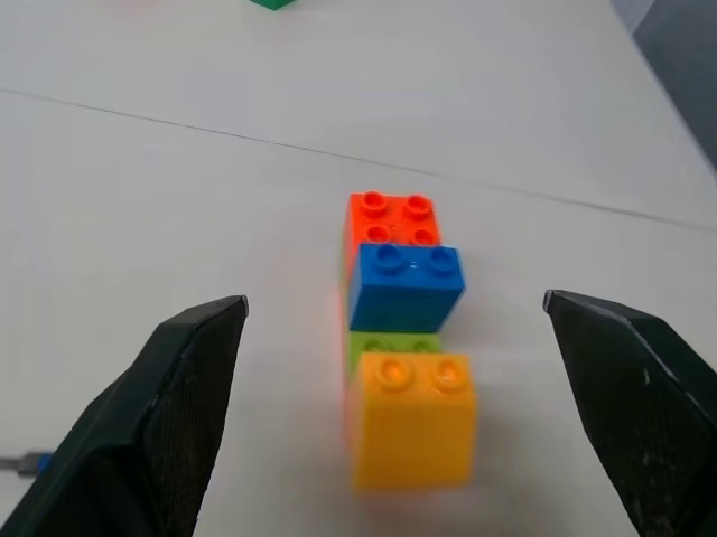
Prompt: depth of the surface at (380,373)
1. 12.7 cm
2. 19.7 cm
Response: 1. 12.7 cm

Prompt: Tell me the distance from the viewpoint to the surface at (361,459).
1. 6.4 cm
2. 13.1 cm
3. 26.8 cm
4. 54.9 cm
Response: 2. 13.1 cm

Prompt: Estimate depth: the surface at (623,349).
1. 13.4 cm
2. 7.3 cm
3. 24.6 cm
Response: 2. 7.3 cm

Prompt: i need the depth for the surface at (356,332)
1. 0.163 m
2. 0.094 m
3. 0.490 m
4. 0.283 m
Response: 1. 0.163 m

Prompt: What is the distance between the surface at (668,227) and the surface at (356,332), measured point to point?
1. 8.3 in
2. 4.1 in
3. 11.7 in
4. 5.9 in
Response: 1. 8.3 in

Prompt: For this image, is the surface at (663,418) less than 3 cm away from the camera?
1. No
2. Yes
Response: 1. No

